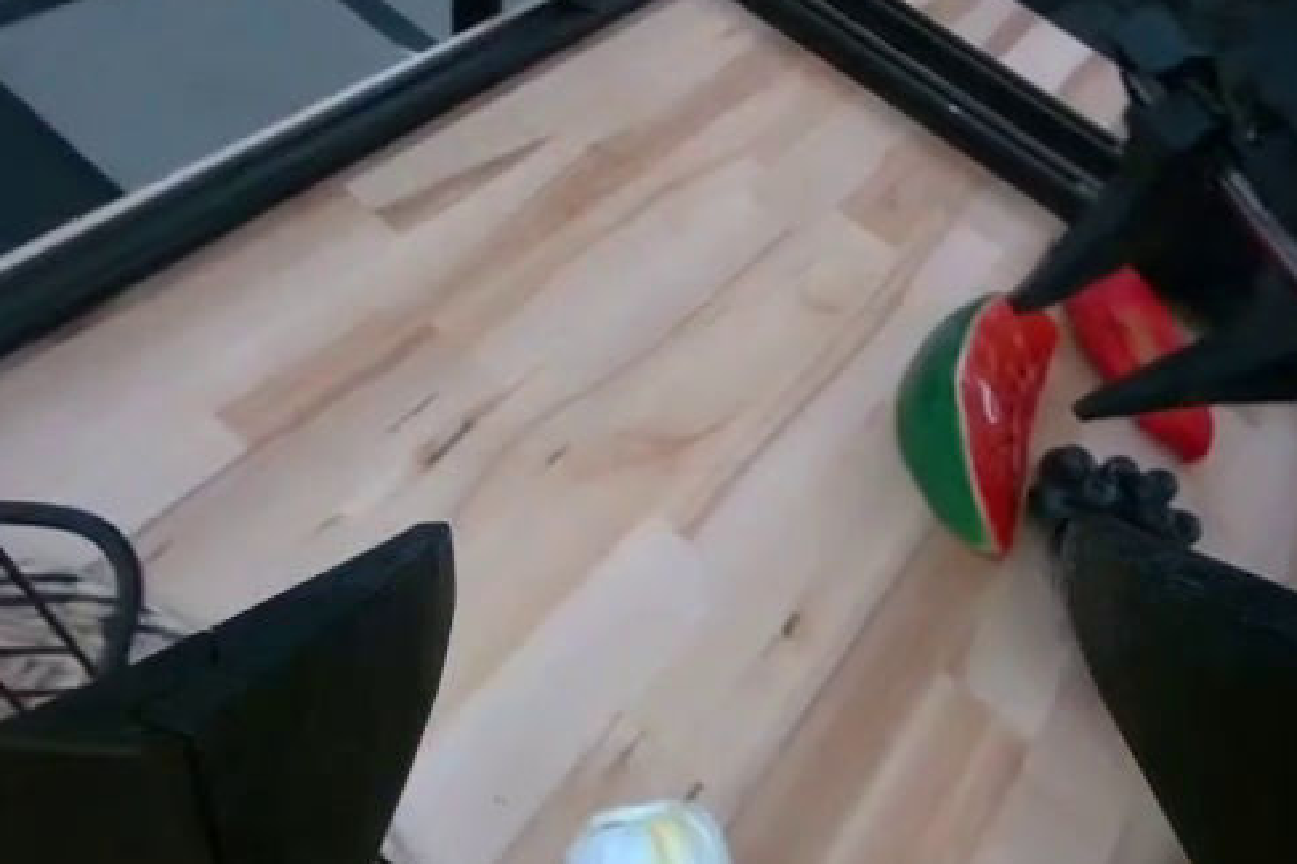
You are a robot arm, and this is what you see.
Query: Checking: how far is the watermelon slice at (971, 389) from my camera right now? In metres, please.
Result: 0.382m
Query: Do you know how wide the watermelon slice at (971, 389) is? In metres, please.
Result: 0.063m
